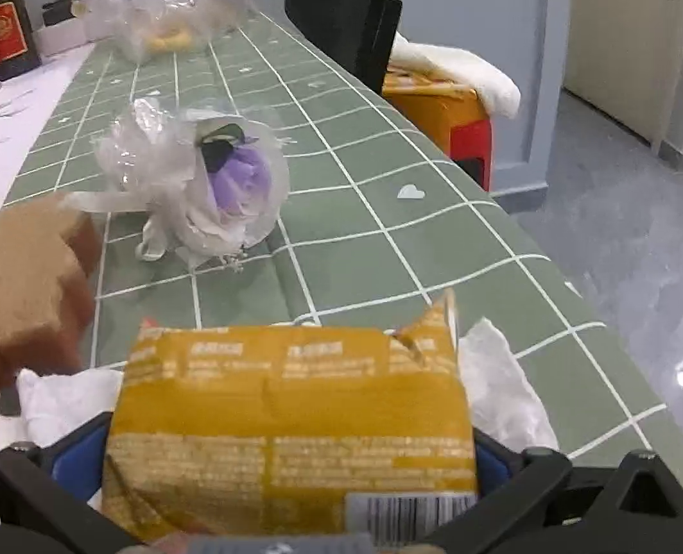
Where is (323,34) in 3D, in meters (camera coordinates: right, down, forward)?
(-0.017, -0.331, 0.599)

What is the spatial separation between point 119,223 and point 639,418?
278mm

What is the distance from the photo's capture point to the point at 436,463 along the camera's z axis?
0.090 m

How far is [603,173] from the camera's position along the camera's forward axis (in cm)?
175.7

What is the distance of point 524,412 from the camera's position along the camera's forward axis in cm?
12.8

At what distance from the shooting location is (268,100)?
380 millimetres

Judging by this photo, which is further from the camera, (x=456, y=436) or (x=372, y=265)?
(x=372, y=265)

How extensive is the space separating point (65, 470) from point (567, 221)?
1657mm

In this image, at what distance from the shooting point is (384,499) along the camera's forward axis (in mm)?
88

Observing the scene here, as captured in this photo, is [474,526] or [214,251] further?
[214,251]

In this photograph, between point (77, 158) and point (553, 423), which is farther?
point (77, 158)

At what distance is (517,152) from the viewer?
140.3cm

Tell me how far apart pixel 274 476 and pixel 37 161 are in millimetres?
376

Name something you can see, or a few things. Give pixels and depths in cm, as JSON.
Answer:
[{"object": "green checked table", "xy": [418, 259], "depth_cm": 22.2}, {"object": "black chair", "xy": [341, 2], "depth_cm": 53.2}, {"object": "yellow snack packet", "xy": [290, 419], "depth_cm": 9.7}, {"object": "bottle", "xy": [1, 22], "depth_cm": 57.2}, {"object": "brown bear-shaped sponge", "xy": [27, 291], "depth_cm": 17.2}]

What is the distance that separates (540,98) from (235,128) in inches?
53.14

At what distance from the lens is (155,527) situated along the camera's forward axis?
0.091 metres

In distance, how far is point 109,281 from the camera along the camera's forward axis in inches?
8.67

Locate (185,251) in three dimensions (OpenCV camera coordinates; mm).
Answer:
(-77, -13, 231)
